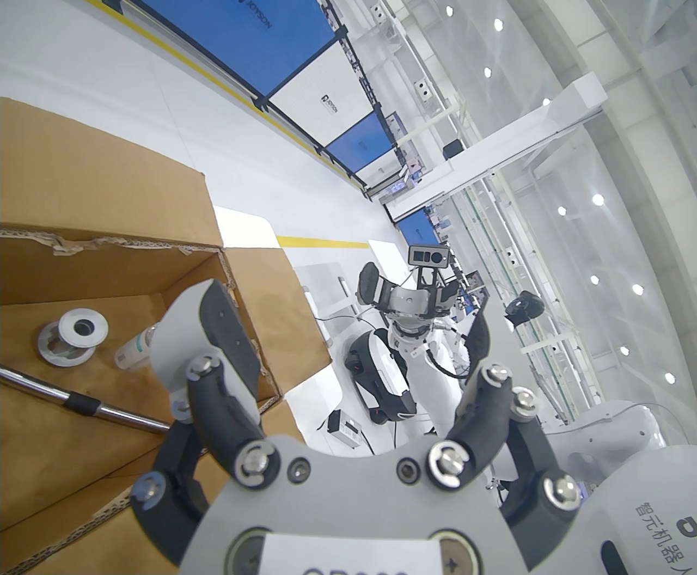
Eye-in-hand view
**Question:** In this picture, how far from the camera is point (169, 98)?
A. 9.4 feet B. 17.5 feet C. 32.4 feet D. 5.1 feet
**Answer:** D

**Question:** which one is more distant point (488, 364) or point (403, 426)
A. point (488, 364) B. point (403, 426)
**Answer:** B

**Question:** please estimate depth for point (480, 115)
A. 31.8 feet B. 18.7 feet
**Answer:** B

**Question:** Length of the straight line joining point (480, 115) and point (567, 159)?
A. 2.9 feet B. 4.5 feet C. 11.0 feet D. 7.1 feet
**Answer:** D

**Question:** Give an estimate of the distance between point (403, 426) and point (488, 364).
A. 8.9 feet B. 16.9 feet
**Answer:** A

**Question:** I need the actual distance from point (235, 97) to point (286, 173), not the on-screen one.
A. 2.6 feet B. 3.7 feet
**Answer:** A

